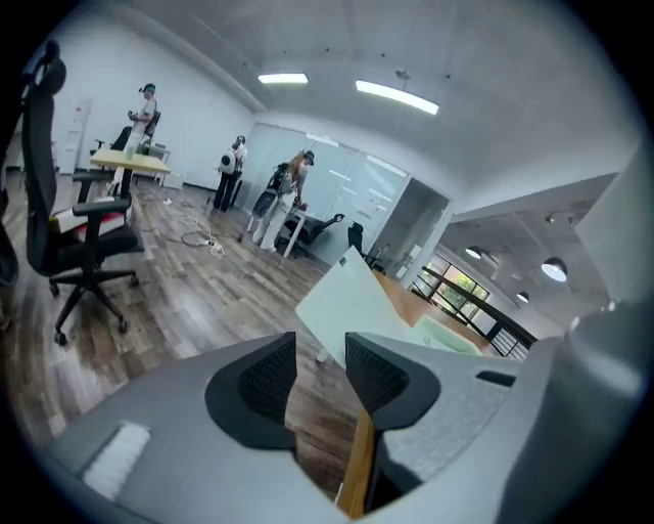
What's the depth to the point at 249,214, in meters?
3.457 m
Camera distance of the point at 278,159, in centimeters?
317.9 cm
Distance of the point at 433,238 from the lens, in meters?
2.510 m
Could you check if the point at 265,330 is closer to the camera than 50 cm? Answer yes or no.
no
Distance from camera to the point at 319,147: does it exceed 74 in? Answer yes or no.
yes
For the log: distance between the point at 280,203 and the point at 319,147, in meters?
1.907 m
